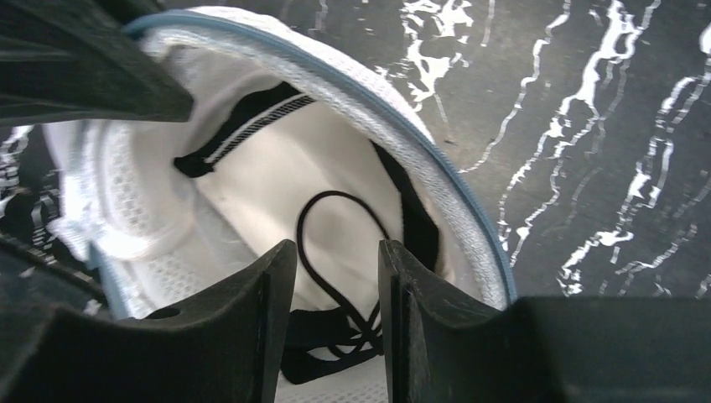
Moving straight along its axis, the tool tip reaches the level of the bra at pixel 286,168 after 63 mm.
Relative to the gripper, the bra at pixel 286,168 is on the left.
